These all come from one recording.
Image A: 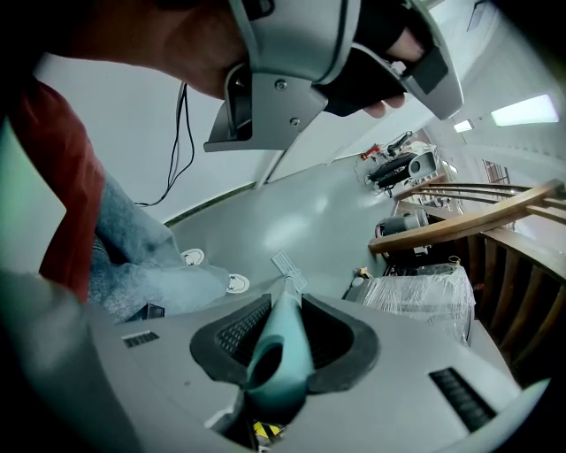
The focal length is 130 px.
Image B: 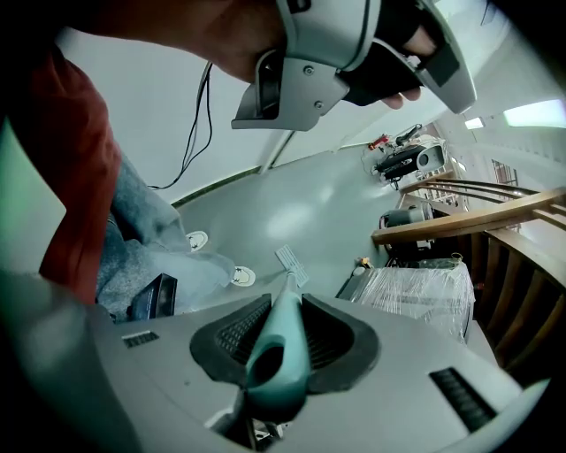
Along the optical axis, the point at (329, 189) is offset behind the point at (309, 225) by 23.9 cm.
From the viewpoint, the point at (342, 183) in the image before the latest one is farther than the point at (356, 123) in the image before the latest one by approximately 98.1 cm.
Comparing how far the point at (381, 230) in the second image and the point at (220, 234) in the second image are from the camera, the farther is the point at (381, 230) in the second image.
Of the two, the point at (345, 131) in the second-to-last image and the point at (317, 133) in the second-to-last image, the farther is the point at (345, 131) in the second-to-last image.
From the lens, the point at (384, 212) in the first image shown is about 248.1 cm away.
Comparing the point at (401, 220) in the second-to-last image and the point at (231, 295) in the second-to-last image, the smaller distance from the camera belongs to the point at (231, 295) in the second-to-last image.
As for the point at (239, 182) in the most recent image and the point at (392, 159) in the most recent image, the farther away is the point at (392, 159) in the most recent image.
